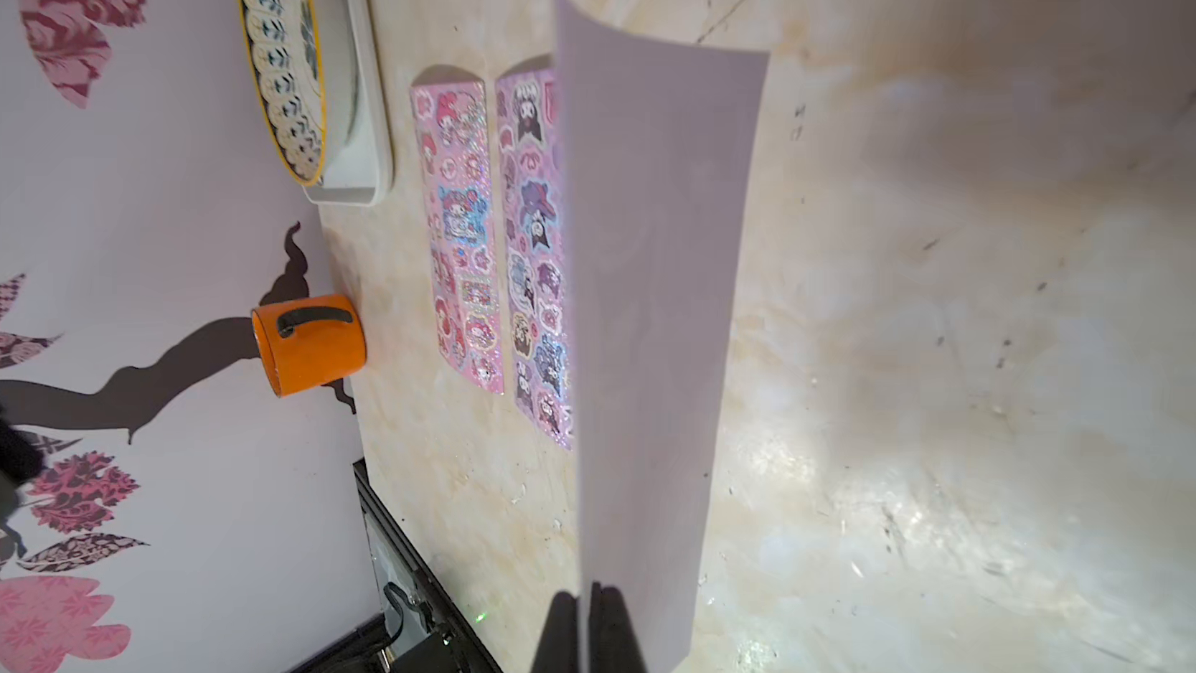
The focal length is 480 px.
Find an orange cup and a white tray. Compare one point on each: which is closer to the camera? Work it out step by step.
Orange cup: pixel (308, 344), depth ~ 46.5 cm
White tray: pixel (373, 113), depth ~ 33.2 cm
Compare the depths: 33.2 < 46.5
Answer: white tray
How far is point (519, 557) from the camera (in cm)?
35.3
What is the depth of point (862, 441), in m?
0.15
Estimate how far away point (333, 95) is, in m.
0.33
